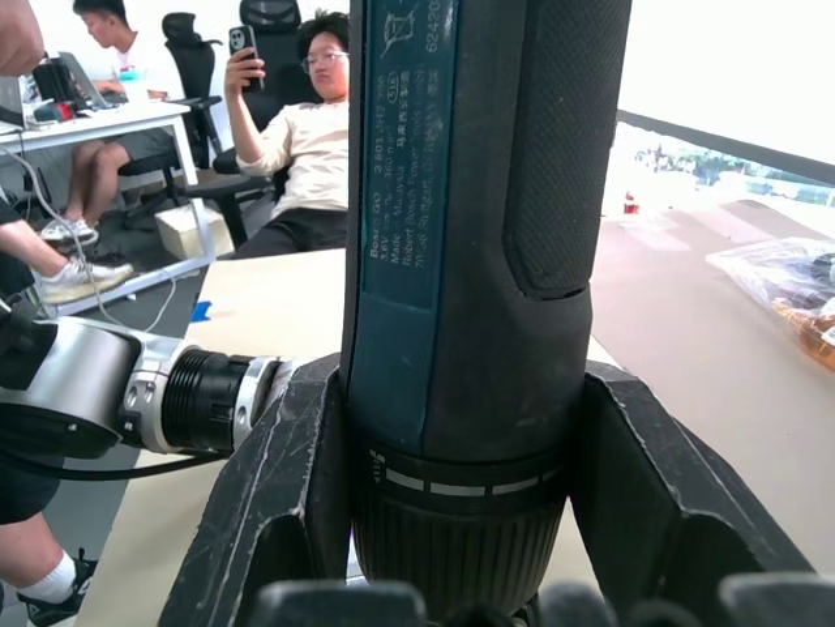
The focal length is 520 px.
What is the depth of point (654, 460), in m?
0.061
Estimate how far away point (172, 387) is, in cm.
29.0
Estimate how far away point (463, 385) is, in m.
0.067
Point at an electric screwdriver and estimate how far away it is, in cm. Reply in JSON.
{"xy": [485, 98], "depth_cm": 5.9}
